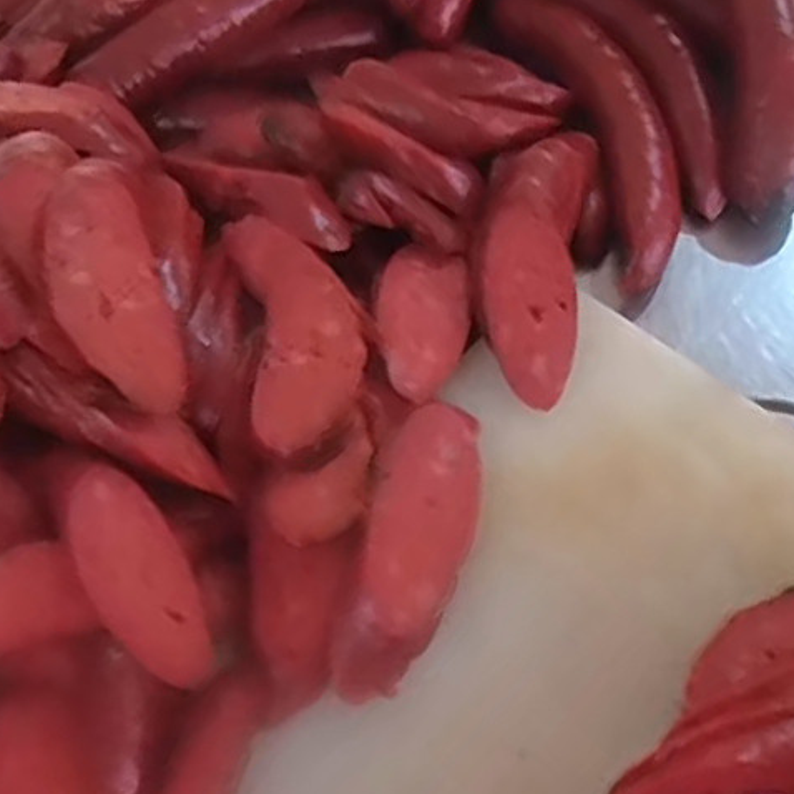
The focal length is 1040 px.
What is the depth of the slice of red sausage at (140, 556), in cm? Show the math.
Edge pixels: (75, 454), (192, 689)
True size ≈ 8.9 cm
Apparent size = √((192 − 75)² + (689 − 454)²) = 263 px
Distance from the camera = focal length × true size / apparent size = 1040 × 8.9 / 263 = 35.2 cm
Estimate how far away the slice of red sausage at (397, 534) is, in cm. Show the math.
Edge pixels: (440, 401), (368, 699)
True size ≈ 11.6 cm
Apparent size = √((440 − 368)² + (699 − 401)²) = 307 px
Distance from the camera = focal length × true size / apparent size = 1040 × 11.6 / 307 = 39.3 cm
